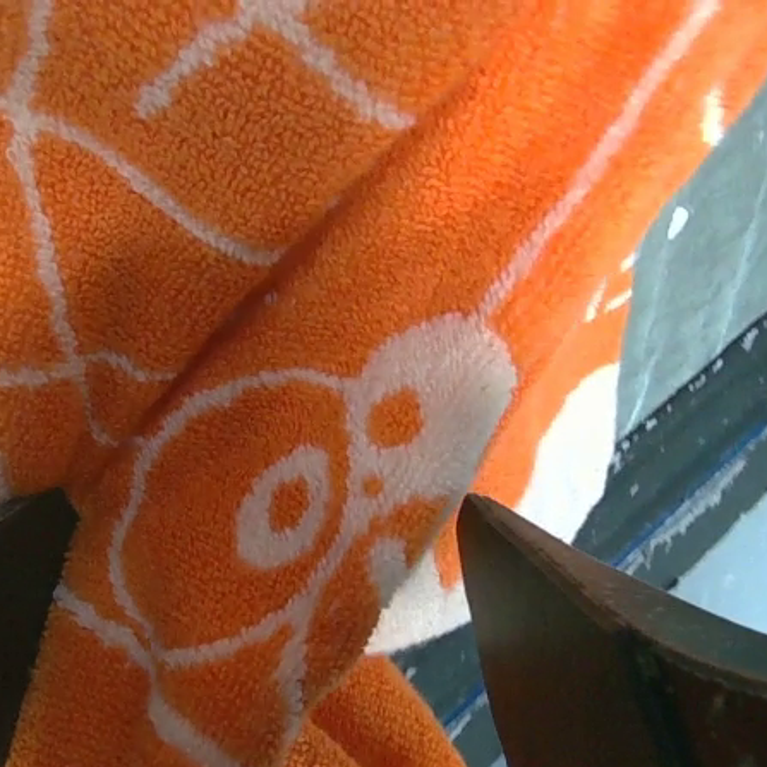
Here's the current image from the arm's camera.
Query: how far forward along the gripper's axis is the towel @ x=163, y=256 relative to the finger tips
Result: 11 millimeters
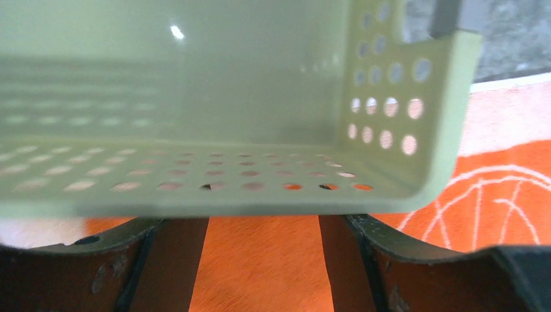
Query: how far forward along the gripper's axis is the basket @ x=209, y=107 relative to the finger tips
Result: 49 millimeters
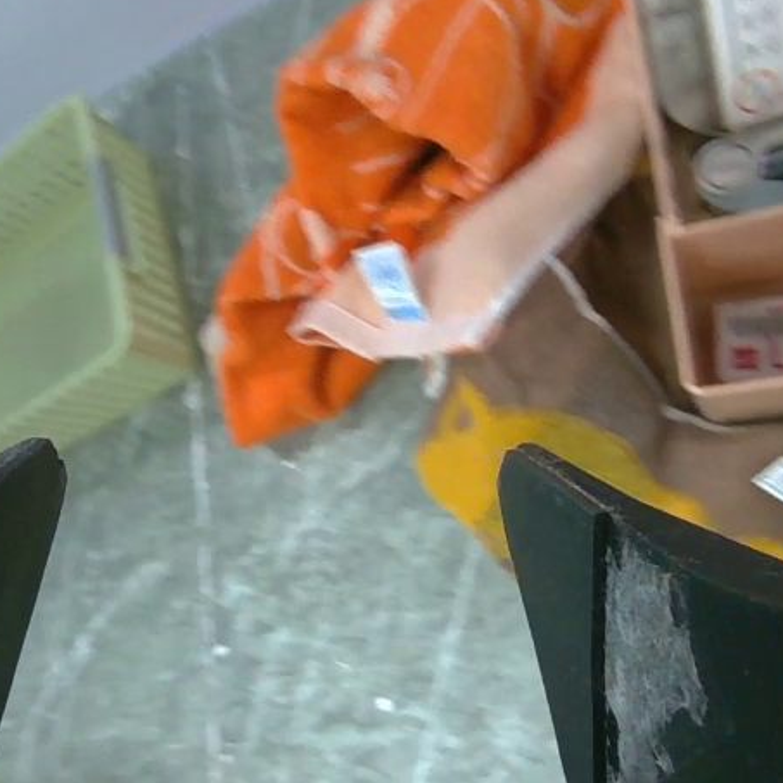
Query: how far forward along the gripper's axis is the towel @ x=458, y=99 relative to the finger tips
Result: 219 millimeters
